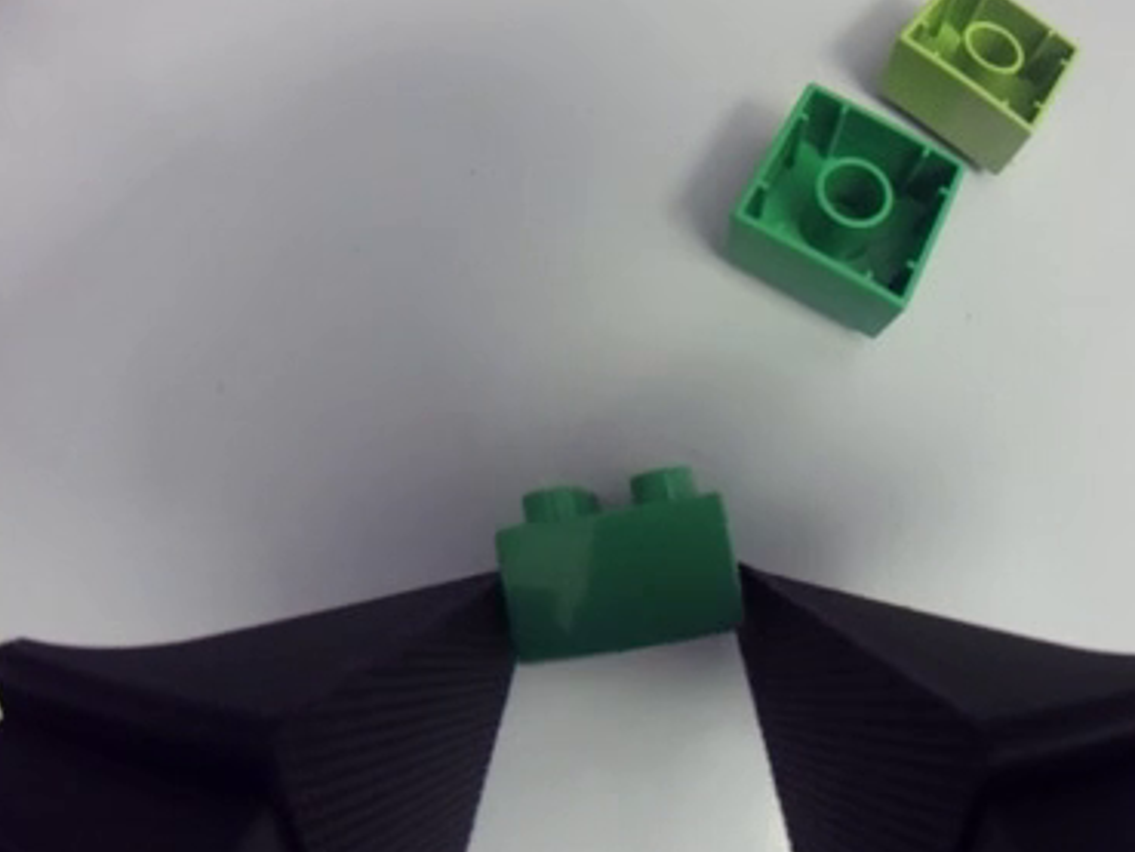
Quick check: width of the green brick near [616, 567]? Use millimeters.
roughly 25 mm
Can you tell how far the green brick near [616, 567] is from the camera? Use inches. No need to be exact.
roughly 5 in
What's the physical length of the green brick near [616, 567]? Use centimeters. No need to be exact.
roughly 4 cm
